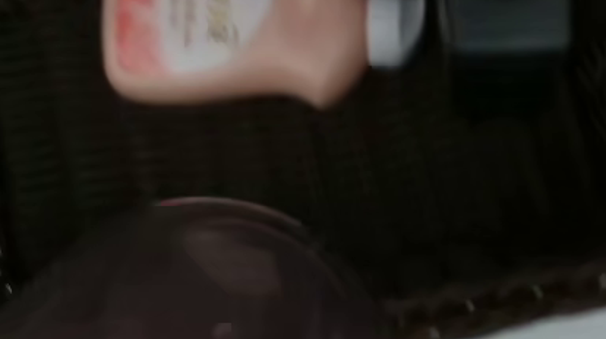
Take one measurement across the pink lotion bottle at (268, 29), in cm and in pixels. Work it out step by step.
Physical size: about 11.0 cm
Endpoints: (102, 25), (420, 33)
Size in the image = sqrt((420 - 102)^2 + (33 - 25)^2) = 318 px
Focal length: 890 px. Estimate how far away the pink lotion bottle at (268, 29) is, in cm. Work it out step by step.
Depth = focal length * physical size / size in the image = 890 * 11.0 / 318 = 30.8 cm
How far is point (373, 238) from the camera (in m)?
0.327
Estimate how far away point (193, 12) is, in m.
0.306
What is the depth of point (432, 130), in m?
0.331
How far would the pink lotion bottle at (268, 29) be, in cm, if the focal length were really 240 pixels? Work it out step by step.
Depth = focal length * physical size / size in the image = 240 * 11.0 / 318 = 8.3 cm
